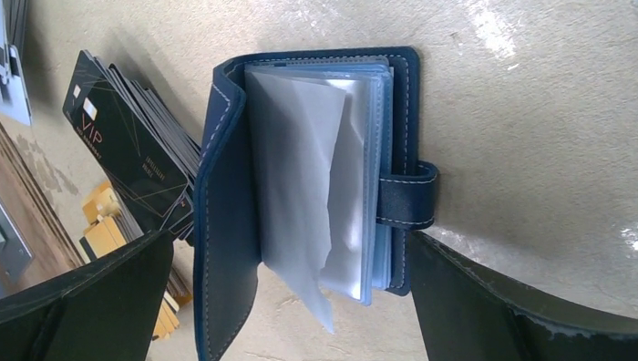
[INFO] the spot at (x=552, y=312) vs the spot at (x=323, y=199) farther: The spot at (x=323, y=199)
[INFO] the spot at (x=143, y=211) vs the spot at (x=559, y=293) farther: The spot at (x=143, y=211)
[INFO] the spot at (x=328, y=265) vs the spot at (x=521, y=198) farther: The spot at (x=328, y=265)
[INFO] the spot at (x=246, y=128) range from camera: 16.2 cm
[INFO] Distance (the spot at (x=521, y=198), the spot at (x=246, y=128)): 10.7 cm
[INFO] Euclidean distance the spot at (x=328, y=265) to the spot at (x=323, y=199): 3.0 cm
